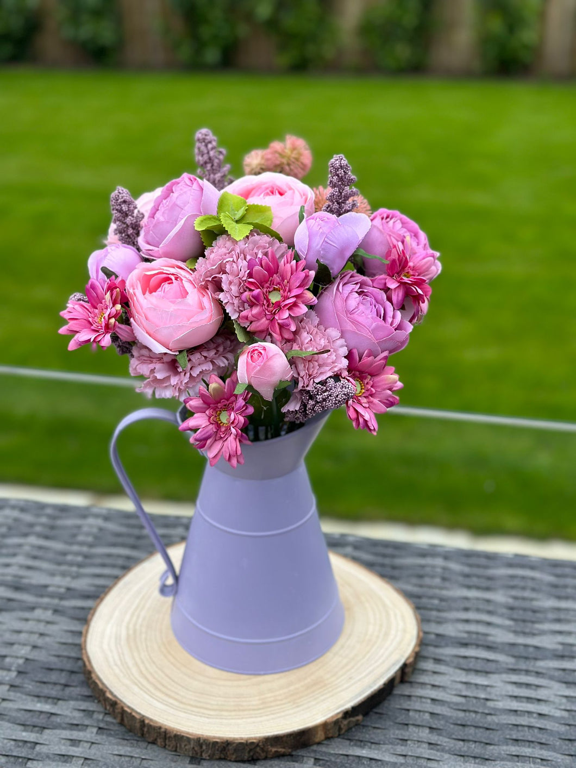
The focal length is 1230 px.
- Is the wooden log slice at (243, 699) or the lilac metal jug at (251, 560) the larger object?
- Comparing the real dimensions of the lilac metal jug at (251, 560) and the wooden log slice at (243, 699), the bigger is the wooden log slice.
- i wonder if the bouquet of faux flowers at (256, 295) is wider than 59 cm
- No.
- Okay, and how long is the jug handle at (135, 497)? Roughly is fine.
- The estimate for the length of the jug handle at (135, 497) is 15 cm.
